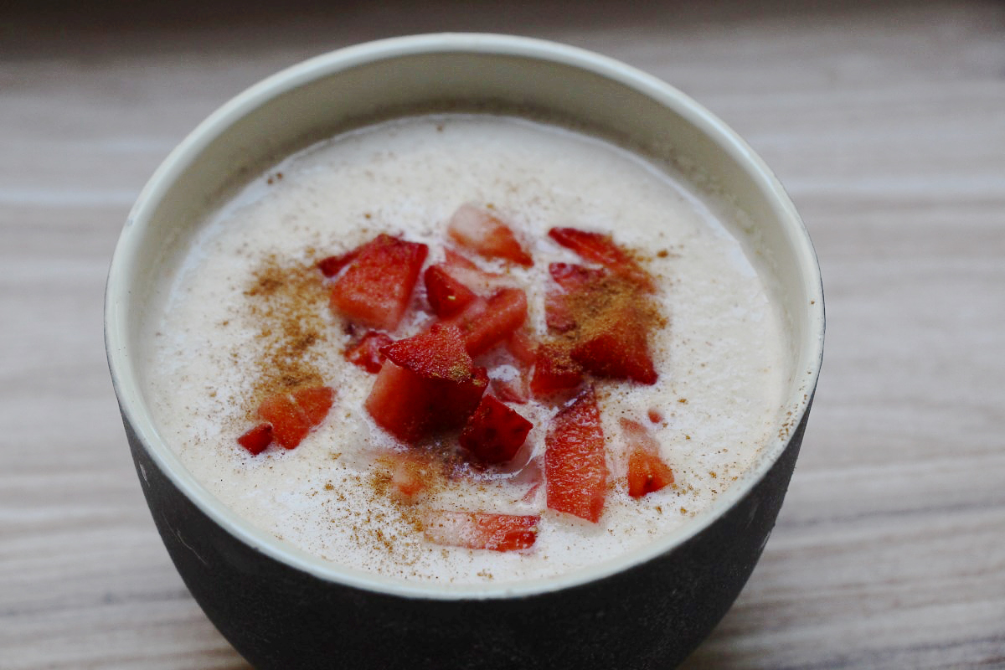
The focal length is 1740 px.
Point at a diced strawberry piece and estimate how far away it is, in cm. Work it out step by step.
Pixel: (577, 460)
Endpoints: (576, 515), (587, 389)
Size in the image = sqrt((587 - 576)**2 + (515 - 389)**2) = 126 px
Real size ~ 2.0 cm
Depth = focal length * real size / size in the image = 1740 * 2.0 / 126 = 27.6 cm
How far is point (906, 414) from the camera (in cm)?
36.6
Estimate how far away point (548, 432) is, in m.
0.285
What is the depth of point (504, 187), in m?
0.328
